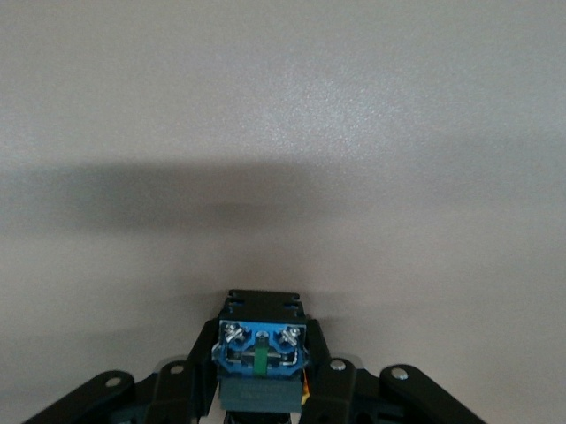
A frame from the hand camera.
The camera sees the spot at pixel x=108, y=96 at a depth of 136 millimetres.
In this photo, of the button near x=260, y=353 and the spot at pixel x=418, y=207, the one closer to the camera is the button near x=260, y=353.
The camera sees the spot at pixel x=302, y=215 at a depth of 149 millimetres.
